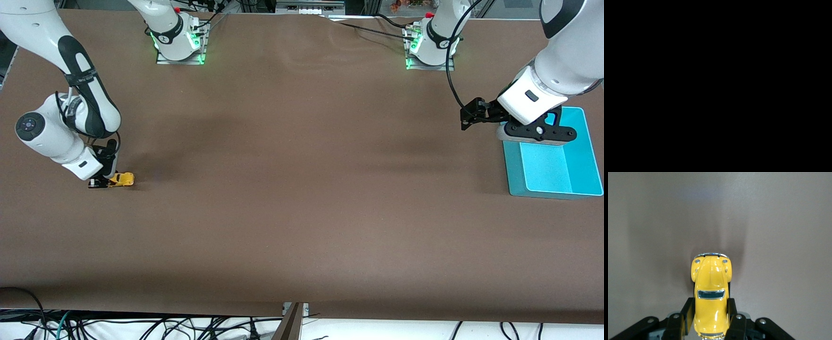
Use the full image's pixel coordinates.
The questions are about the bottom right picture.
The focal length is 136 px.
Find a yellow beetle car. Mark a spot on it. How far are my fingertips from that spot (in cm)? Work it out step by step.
Where the fingertips would meet: pixel (711, 305), depth ≈ 16.4 cm
Yellow beetle car: pixel (710, 296), depth ≈ 14.2 cm
Ahead = object depth − fingertip depth = 14.2 − 16.4 = -2.2 cm
Right of the fingertips ≈ 0.0 cm
Down from the fingertips ≈ -1.8 cm
Straight-line distance = √(ahead² + right² + down²) = √((-2.2)² + 0.0² + (-1.8)²) = 2.8 cm
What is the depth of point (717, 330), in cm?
14.4
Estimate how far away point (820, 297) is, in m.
0.185
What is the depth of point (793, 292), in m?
0.181
